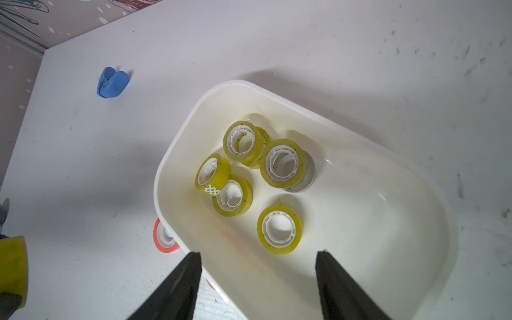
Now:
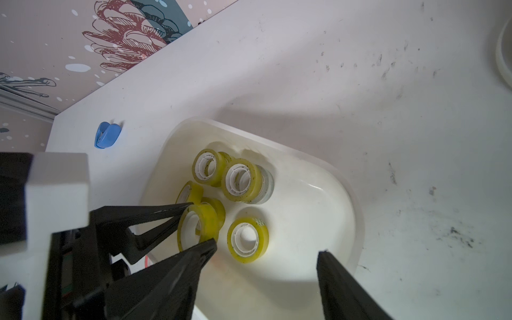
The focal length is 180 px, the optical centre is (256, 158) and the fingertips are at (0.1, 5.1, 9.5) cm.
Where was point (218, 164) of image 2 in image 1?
[256, 141]
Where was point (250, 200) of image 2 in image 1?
[289, 188]
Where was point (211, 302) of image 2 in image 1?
[235, 286]
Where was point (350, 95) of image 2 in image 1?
[422, 88]
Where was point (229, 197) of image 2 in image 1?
[269, 182]
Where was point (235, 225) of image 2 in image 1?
[268, 211]
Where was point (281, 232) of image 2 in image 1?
[318, 228]
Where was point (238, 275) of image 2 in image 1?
[264, 265]
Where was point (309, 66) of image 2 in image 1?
[374, 45]
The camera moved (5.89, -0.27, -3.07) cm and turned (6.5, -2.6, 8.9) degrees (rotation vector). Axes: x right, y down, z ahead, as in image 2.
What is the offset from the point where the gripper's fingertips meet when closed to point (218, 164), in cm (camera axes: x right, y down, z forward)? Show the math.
Same point in image 1: (256, 141)
Lens distortion: small
Without the rotation = (256, 141) rotated by (-6.5, 2.6, -8.9) degrees = (263, 161)
Parallax in x = 263 - 218 = 45 px
Pixels from centre = 263 - 256 = 7 px
Depth = (focal length * move right - pixels from centre * move ahead) / parallax = (180 * 5.89 - 7 * (-3.07)) / 45 = (1060.2 - (-21.49)) / 45 = 1081.69 / 45 = 24.0 cm
Right of the camera = (x - centre x) * depth / focal length = (218 - 256) * 24.0 / 180 = -5.1 cm
Down from the camera = (y - centre y) * depth / focal length = (164 - 158) * 24.0 / 180 = 0.8 cm
From the fingertips = (right, down, depth) - fingertips = (-5.1, 0.8, 24.0) - (0.1, 5.1, 9.5) = (-5.2, -4.3, 14.5) cm
Between the fingers? no
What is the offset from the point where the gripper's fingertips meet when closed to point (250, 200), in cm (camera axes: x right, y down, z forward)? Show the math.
Same point in image 1: (289, 188)
Lens distortion: small
Without the rotation = (289, 188) rotated by (-6.5, 2.6, -8.9) degrees = (304, 203)
Parallax in x = 304 - 250 = 54 px
Pixels from centre = 304 - 256 = 48 px
Depth = (focal length * move right - pixels from centre * move ahead) / parallax = (180 * 5.89 - 48 * (-3.07)) / 54 = (1060.2 - (-147.36)) / 54 = 1207.56 / 54 = 22.4 cm
Right of the camera: about -0.8 cm
Down from the camera: about 5.0 cm
From the fingertips = (right, down, depth) - fingertips = (-0.8, 5.0, 22.4) - (0.1, 5.1, 9.5) = (-0.9, -0.1, 12.9) cm
Between the fingers? no
